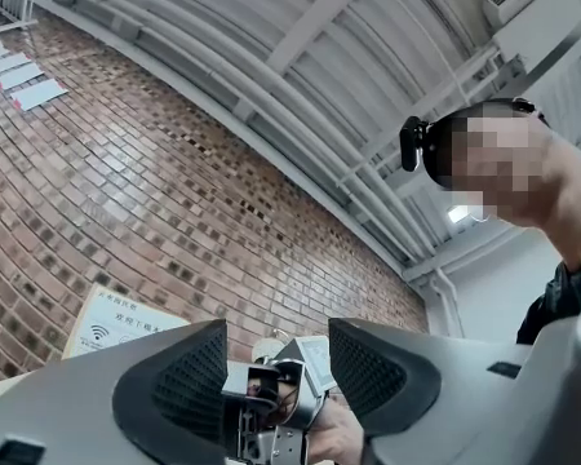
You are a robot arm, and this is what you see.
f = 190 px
- Estimate how far from the lens the point at (225, 45) is. Report lengths in centimeters. Just the number.
= 102.1
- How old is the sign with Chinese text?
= Can't tell from the photo
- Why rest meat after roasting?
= Resting lets the juices redistribute so the meat stays moist when cut.
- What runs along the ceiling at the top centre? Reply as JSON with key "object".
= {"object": "pipes"}
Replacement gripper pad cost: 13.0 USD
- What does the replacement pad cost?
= 13.0 USD
- i need the depth for the point at (118, 328)
Report lengths in centimeters. Just the number.
= 12.2
- Depth estimate for the point at (328, 237), please. Report lengths in centimeters. Just the number.
= 158.1
- The point at (218, 315) is it farther from camera than the point at (207, 140)? (yes/no)
= No.
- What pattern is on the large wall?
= Brick pattern
